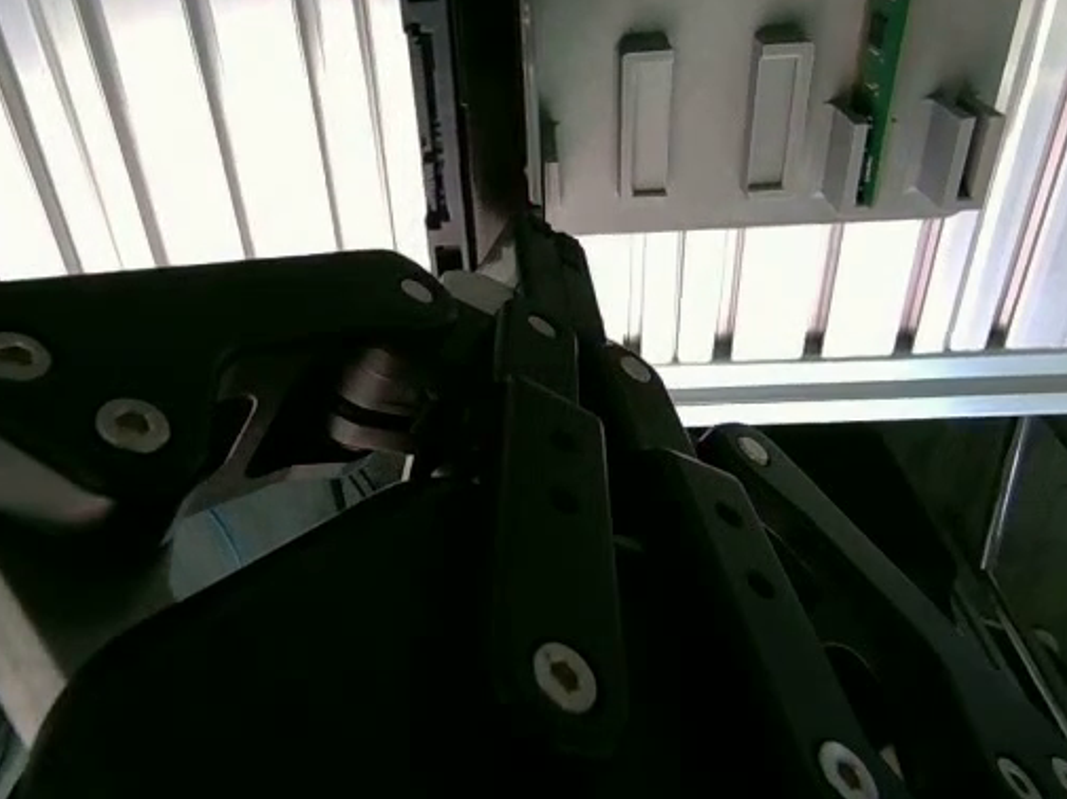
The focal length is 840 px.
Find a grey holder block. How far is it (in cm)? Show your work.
Pixel: (784, 56)
Opposite edges: (772, 193), (785, 28)
Span in pixels = √((785 − 772)² + (193 − 28)²) = 166 px
True span ≈ 5.8 cm
Depth = focal length × true span / span in pixels = 840 × 5.8 / 166 = 29.3 cm
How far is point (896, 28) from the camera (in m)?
0.26
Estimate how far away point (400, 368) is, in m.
0.11
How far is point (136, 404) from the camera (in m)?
0.08
